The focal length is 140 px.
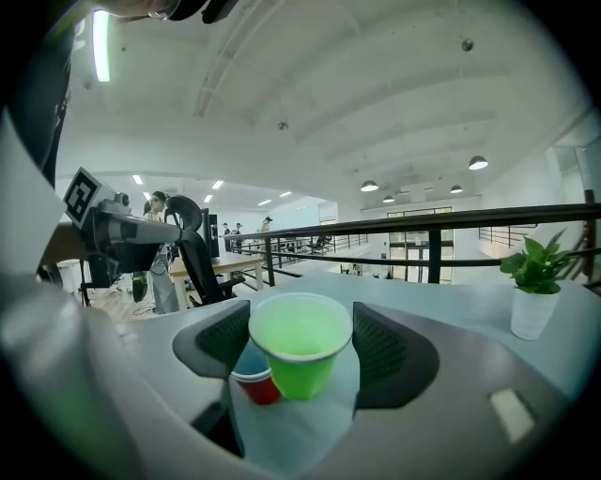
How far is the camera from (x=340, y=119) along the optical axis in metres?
2.858

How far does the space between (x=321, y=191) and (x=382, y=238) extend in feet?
15.154

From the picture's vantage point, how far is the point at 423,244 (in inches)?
236.15

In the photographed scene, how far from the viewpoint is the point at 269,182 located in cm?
358.0

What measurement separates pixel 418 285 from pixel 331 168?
5553 mm

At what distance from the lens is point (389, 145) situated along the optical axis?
3.624m

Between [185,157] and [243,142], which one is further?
[243,142]

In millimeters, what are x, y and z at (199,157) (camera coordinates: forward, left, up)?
(2239, 1999, 1497)

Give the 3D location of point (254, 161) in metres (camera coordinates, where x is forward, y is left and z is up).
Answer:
(3.166, 1.136, 1.773)

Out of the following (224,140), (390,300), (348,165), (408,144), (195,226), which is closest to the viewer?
(390,300)

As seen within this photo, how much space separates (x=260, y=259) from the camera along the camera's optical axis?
1312 millimetres

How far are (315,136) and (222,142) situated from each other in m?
2.472

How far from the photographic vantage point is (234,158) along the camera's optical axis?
2.784 metres

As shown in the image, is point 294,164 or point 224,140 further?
point 294,164

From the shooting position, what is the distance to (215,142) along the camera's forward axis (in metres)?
2.381

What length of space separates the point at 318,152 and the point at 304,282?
16.036ft

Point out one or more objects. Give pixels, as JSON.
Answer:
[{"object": "railing", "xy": [423, 231]}, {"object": "green cup", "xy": [299, 342]}]

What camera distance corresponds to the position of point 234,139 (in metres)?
2.653
